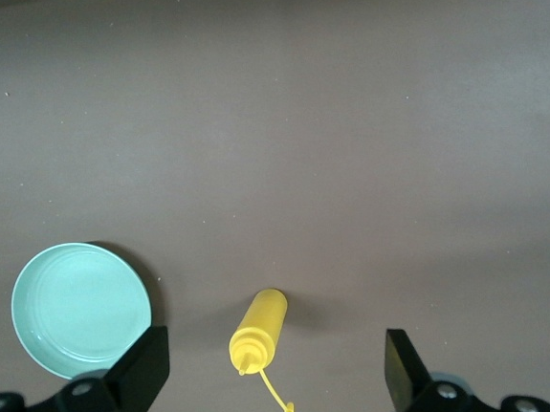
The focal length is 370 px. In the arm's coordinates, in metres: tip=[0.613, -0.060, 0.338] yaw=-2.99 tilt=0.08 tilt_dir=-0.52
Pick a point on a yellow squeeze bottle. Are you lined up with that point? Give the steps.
Yellow squeeze bottle: pixel (254, 339)
Spot straight below the gripper: (311, 230)
Error right in the picture ≈ -0.052 m
Error up in the picture ≈ -0.089 m
Picture right, in the arm's axes = (cos(yaw), sin(yaw)) = (cos(-2.99), sin(-2.99)) = (-0.989, -0.151)
Picture up, in the arm's axes = (-sin(yaw), cos(yaw)) = (0.151, -0.989)
Move = error right × picture right + error up × picture up = -0.052 × (-0.989, -0.151) + (-0.089) × (0.151, -0.989) = (0.038, 0.096) m
New position = tip + move = (0.613, -0.060) + (0.038, 0.096) = (0.651, 0.036) m
Distance to move = √(0.038² + 0.096²) = 0.103 m
Lined up (within 0.02 m)? 0.103 ≥ 0.02, so no
